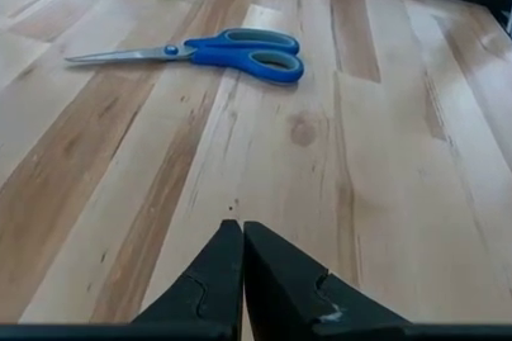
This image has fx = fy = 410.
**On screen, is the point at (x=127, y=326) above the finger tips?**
no

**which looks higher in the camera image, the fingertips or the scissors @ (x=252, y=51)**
the scissors @ (x=252, y=51)

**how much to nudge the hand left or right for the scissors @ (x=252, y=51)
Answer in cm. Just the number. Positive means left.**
-2.2

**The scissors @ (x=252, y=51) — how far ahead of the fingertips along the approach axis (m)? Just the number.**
0.249

